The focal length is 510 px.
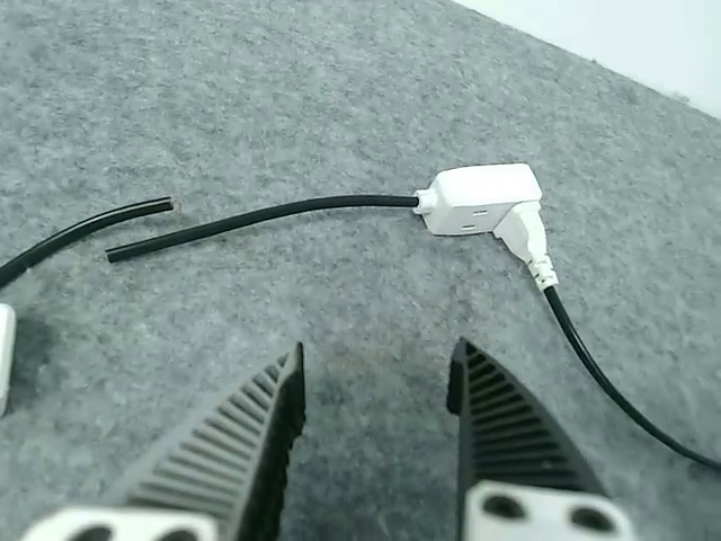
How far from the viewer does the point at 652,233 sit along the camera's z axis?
0.785 feet

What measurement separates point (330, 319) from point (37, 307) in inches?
3.52

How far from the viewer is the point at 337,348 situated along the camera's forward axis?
17.0 centimetres

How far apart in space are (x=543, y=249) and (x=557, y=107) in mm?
102

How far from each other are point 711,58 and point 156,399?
37.1cm

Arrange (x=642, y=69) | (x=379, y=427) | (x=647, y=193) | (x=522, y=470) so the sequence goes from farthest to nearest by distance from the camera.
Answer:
(x=642, y=69), (x=647, y=193), (x=379, y=427), (x=522, y=470)

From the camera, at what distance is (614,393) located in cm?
18.8

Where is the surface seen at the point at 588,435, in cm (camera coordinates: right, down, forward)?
(8.2, 5.8, 18.2)

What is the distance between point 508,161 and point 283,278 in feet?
0.413

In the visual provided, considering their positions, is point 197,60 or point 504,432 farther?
point 197,60

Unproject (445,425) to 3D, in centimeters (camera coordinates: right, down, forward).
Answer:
(2.9, 5.1, 17.0)

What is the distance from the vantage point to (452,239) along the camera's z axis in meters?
0.204

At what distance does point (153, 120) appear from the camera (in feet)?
0.633

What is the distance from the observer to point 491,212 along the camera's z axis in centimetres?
20.4

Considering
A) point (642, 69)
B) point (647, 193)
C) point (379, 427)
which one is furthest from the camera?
point (642, 69)

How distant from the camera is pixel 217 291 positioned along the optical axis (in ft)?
0.557

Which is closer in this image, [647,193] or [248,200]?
[248,200]

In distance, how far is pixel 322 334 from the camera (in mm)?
171

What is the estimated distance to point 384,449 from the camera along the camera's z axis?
16.0 centimetres

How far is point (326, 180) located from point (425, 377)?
8.5 cm

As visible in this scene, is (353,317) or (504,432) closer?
(504,432)

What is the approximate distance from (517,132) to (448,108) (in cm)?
3.6

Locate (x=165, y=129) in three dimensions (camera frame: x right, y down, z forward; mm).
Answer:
(-73, -54, 192)
